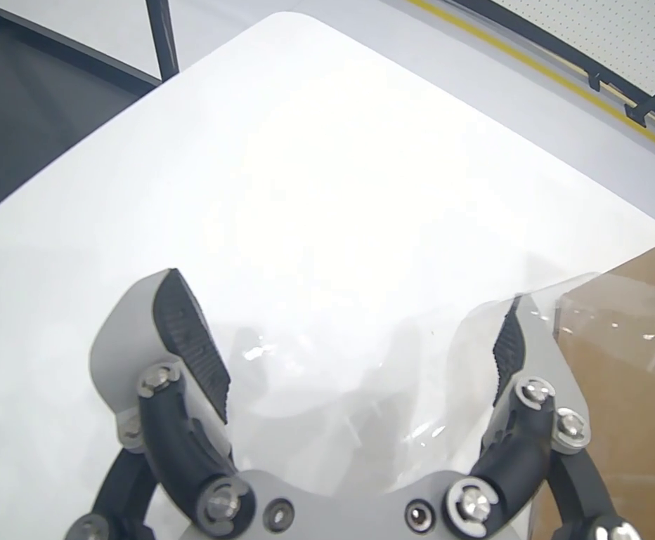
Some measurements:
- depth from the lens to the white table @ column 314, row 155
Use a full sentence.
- The white table @ column 314, row 155 sits 23.0 cm from the camera.
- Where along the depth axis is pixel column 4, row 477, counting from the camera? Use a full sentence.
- The scene depth at pixel column 4, row 477 is 12.6 cm.
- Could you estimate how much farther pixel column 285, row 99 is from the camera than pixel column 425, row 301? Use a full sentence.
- Pixel column 285, row 99 is farther from the camera than pixel column 425, row 301 by 5.2 cm.
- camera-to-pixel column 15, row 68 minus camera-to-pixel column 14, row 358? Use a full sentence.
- In this image, pixel column 15, row 68 is behind pixel column 14, row 358 by roughly 33.5 cm.
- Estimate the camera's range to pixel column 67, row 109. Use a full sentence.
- Pixel column 67, row 109 lies at roughly 46.4 cm from the camera.
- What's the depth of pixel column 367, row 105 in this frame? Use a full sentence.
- Pixel column 367, row 105 sits 26.5 cm from the camera.
